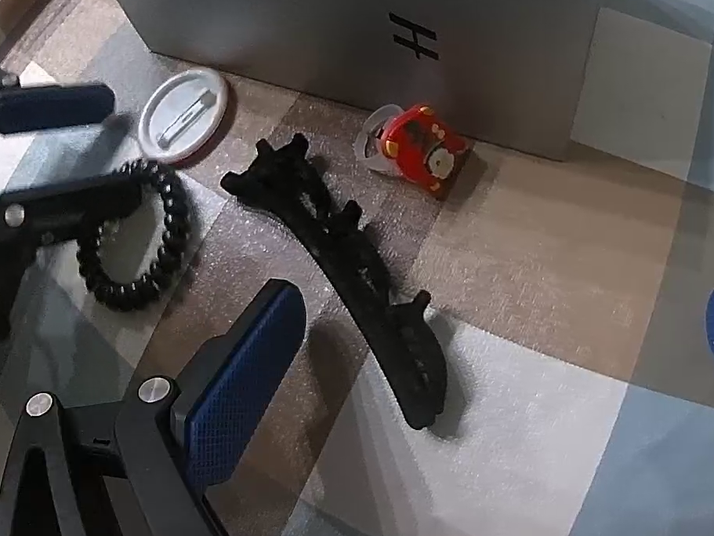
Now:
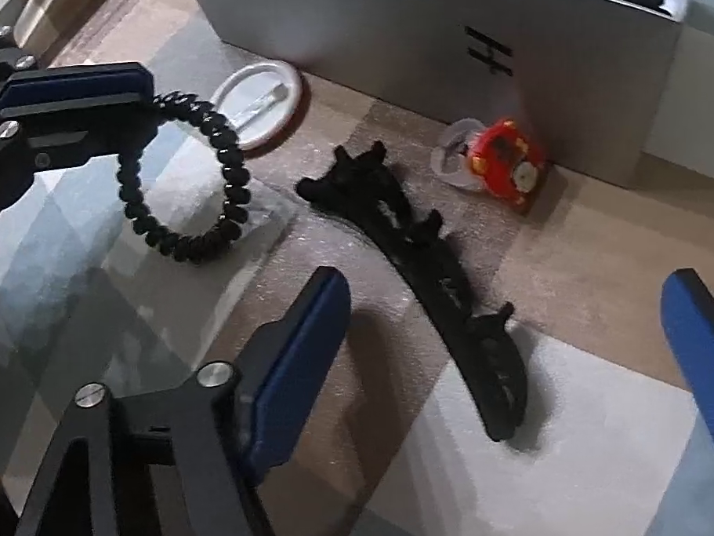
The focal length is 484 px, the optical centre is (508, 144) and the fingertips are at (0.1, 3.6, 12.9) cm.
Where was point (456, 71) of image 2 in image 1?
[381, 59]
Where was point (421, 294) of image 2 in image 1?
[339, 285]
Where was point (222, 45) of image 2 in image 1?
[150, 54]
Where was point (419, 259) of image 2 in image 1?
[337, 249]
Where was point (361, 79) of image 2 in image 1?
[286, 74]
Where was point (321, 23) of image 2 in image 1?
[246, 22]
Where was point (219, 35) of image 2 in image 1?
[147, 45]
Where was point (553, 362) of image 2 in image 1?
[472, 349]
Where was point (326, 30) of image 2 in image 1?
[251, 28]
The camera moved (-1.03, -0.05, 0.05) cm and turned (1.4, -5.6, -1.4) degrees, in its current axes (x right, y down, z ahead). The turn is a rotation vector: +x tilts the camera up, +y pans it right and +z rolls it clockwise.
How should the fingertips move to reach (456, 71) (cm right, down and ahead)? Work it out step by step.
Match in image 1: (381, 59)
Lens distortion: too large to triangulate
Estimated depth ≈ 12.7 cm
Right of the camera = (x - centre x) × depth / focal length = (456 - 508) × 12.7 / 484 = -1.4 cm
Down from the camera = (y - centre y) × depth / focal length = (71 - 144) × 12.7 / 484 = -1.9 cm
From the fingertips = (right, down, depth) - fingertips = (-1.4, -1.9, 12.7) - (0.1, 3.6, 12.9) = (-1.5, -5.5, -0.2) cm
Between the fingers? no
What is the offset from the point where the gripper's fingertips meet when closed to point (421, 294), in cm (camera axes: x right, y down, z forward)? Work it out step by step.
Match in image 1: (339, 285)
Lens distortion: too large to triangulate
Estimated depth ≈ 11.4 cm
Right of the camera ≈ -2.2 cm
Down from the camera ≈ 3.7 cm
From the fingertips = (right, down, depth) - fingertips = (-2.2, 3.7, 11.4) - (0.1, 3.6, 12.9) = (-2.3, 0.1, -1.5) cm
Between the fingers? maybe
